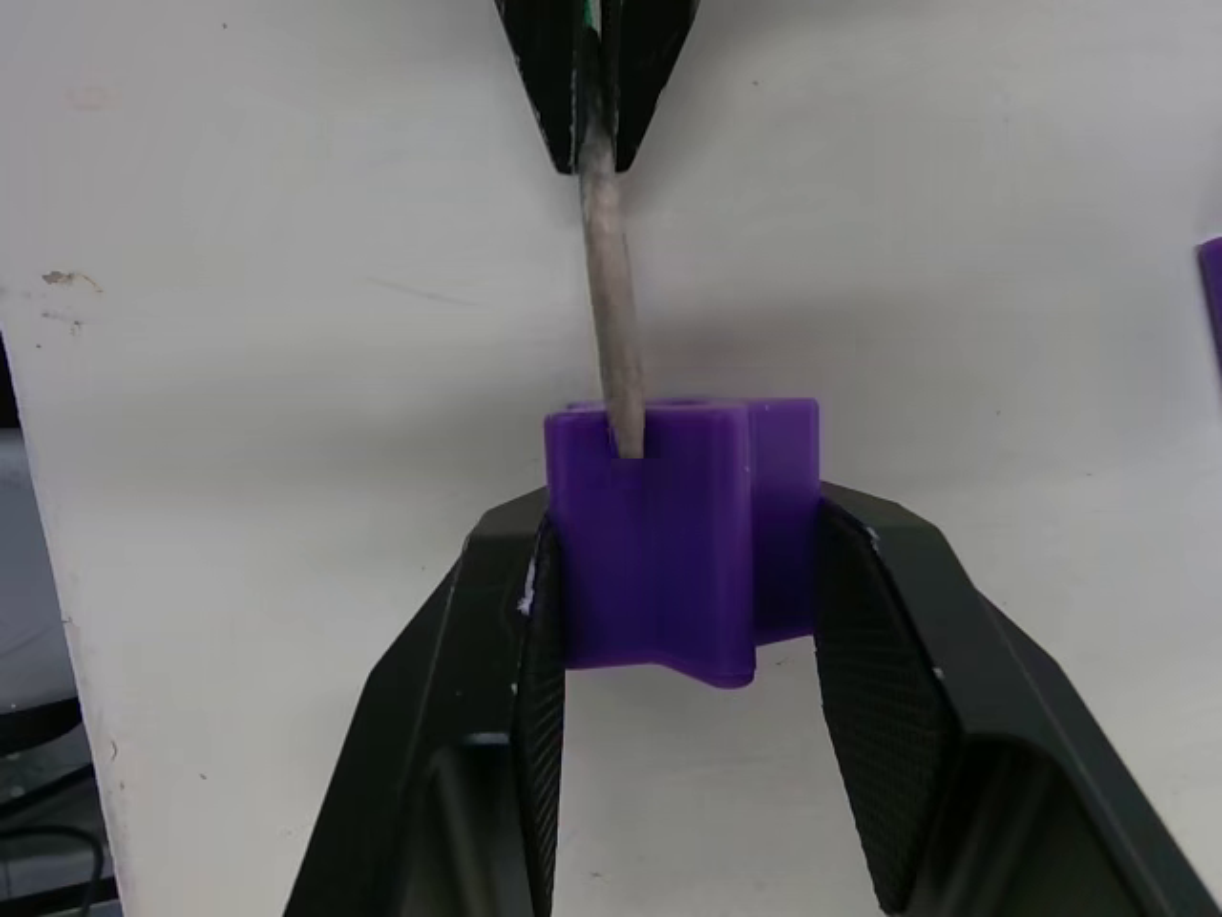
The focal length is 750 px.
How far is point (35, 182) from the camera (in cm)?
10.4
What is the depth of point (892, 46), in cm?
10.9
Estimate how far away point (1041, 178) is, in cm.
11.0
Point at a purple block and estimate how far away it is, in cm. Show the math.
Location: (684, 539)
Endpoints: (681, 401), (686, 673)
Span in pixels = √((686 − 681)² + (673 − 401)²) = 272 px
Actual span ≈ 3.0 cm
Depth = focal length × actual span ÷ span in pixels = 750 × 3.0 ÷ 272 = 8.3 cm
